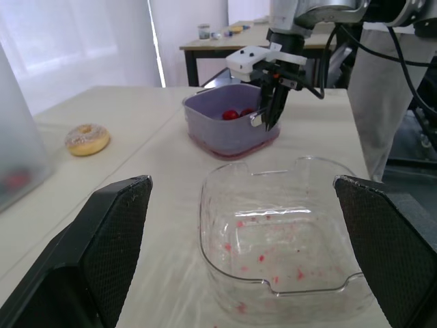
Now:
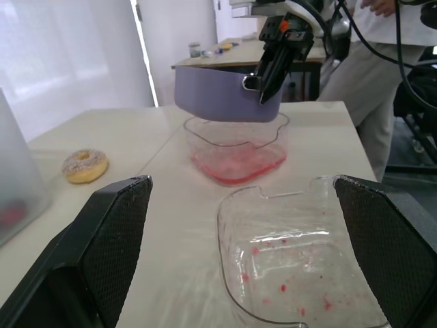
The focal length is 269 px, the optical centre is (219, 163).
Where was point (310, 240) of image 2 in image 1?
[292, 217]
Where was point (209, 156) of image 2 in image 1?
[205, 134]
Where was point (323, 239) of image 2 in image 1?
[305, 217]
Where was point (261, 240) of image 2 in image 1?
[246, 215]
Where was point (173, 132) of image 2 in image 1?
[175, 112]
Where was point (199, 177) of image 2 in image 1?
[194, 155]
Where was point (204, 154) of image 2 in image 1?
[200, 133]
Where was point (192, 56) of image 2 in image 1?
[201, 37]
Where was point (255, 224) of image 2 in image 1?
[242, 200]
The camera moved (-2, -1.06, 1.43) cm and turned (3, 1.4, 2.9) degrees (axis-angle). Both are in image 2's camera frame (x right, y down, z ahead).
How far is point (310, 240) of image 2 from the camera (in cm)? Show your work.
Same point in image 1: (292, 217)
Lens distortion: small
Without the rotation = (292, 217) rotated by (-3, -1.4, -2.9) degrees = (289, 228)
Parallax in x = 289 − 310 = -21 px
Pixels from centre = 289 − 219 = 70 px
Depth = (focal length × move right − pixels from centre × move ahead) ÷ parallax = (269 × (-2) − 70 × 1.43) ÷ (-21) = (-538 − 100.1) ÷ (-21) = -638.1 ÷ (-21) = 30.4 cm
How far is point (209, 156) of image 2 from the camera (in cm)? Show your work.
Same point in image 1: (205, 134)
Lens distortion: small
Without the rotation = (205, 134) rotated by (-3, -1.4, -2.9) degrees = (197, 149)
Parallax in x = 197 − 209 = -12 px
Pixels from centre = 197 − 219 = -22 px
Depth = (focal length × move right − pixels from centre × move ahead) ÷ parallax = (269 × (-2) − (-22) × 1.43) ÷ (-12) = (-538 − (-31.46)) ÷ (-12) = -506.54 ÷ (-12) = 42.2 cm
